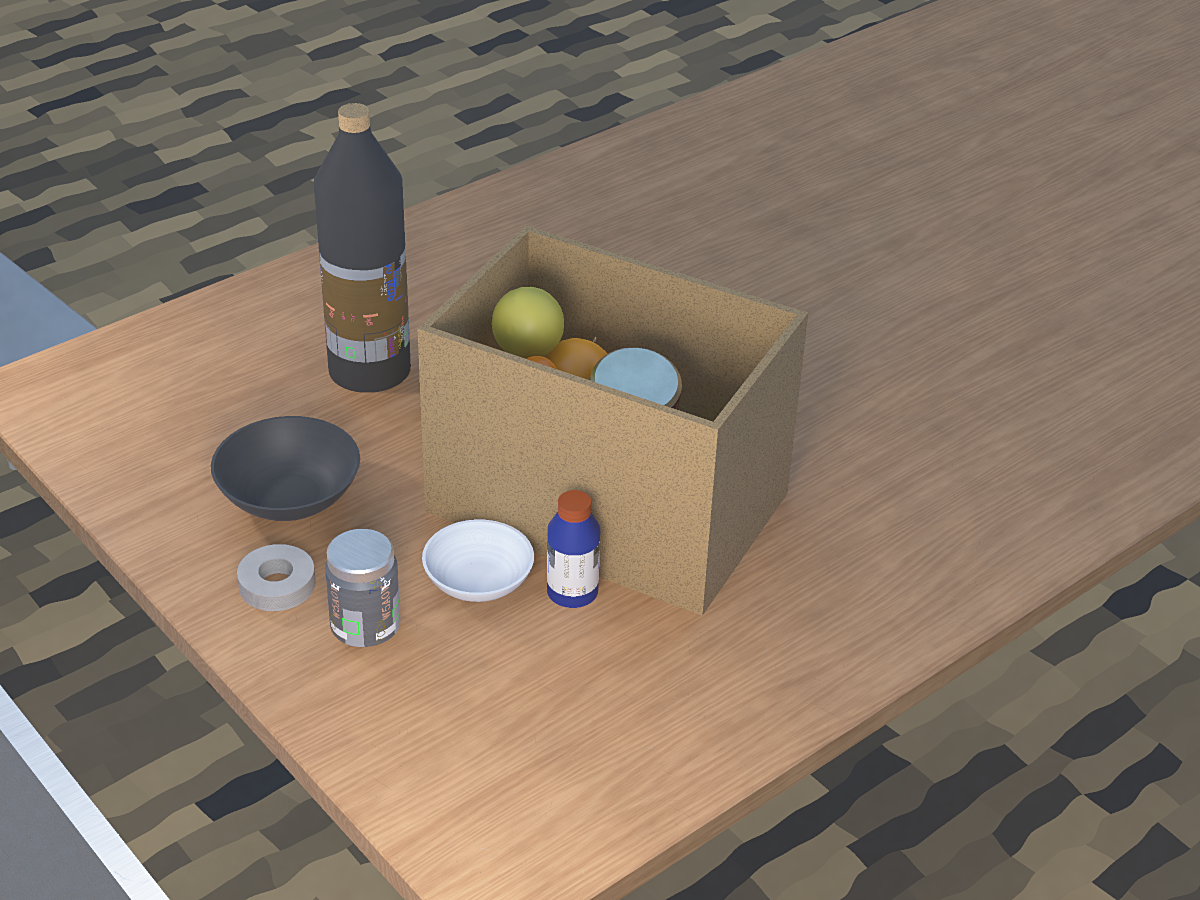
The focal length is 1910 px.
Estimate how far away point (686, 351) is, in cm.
185.2
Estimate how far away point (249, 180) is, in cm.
412.6
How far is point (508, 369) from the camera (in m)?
1.705
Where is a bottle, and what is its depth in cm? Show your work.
Pixel: (362, 259)
Endpoints: (319, 249), (404, 246)
Span in pixels = sqrt((404 - 319)^2 + (249 - 246)^2) = 85 px
Physical span: about 8.5 cm
Depth = focal length * physical span / span in pixels = 1910 * 8.5 / 85 = 191.0 cm
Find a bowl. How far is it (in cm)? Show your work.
Pixel: (478, 559)
Endpoints: (422, 561), (533, 561)
Span in pixels = 533 - 422 = 111 px
Physical span: about 10.4 cm
Depth = focal length * physical span / span in pixels = 1910 * 10.4 / 111 = 179.0 cm
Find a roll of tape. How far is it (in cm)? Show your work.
Pixel: (278, 590)
Endpoints: (237, 577), (314, 577)
Span in pixels = 314 - 237 = 77 px
Physical span: about 7.1 cm
Depth = focal length * physical span / span in pixels = 1910 * 7.1 / 77 = 176.1 cm
